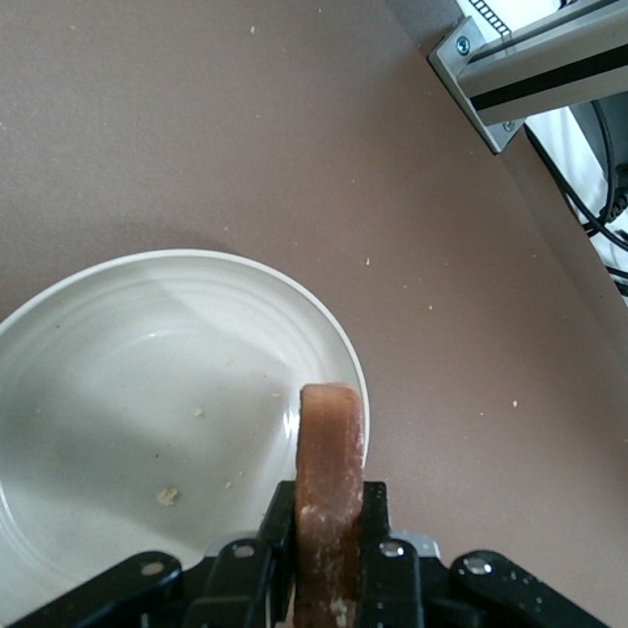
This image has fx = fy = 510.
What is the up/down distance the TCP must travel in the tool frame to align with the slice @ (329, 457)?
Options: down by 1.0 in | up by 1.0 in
up by 1.0 in
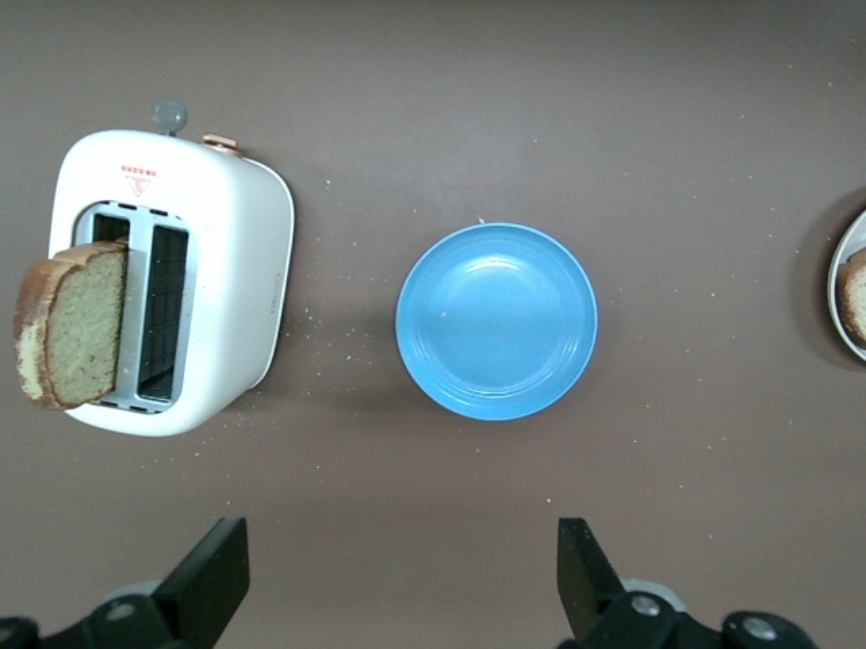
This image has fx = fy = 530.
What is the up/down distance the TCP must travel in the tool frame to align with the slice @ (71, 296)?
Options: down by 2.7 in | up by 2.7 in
up by 2.7 in
